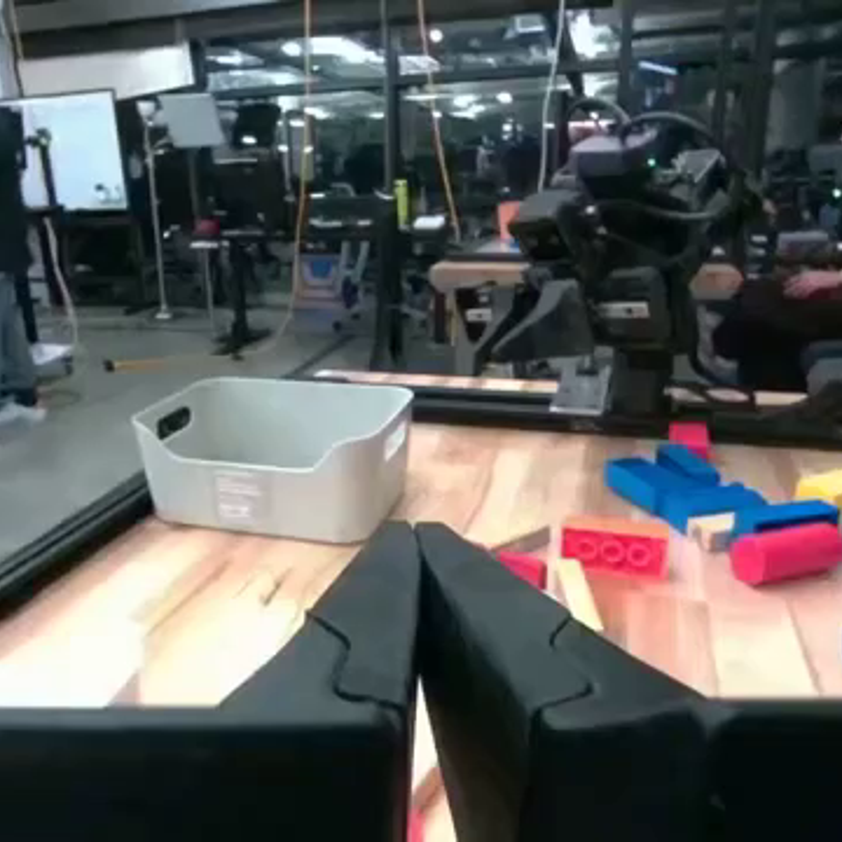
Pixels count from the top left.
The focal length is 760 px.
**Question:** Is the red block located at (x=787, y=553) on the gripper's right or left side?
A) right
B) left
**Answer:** A)

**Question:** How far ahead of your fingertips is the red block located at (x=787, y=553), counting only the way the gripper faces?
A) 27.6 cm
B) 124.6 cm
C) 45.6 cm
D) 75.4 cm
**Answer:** A)

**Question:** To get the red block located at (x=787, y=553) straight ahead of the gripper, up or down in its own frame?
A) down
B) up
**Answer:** A)

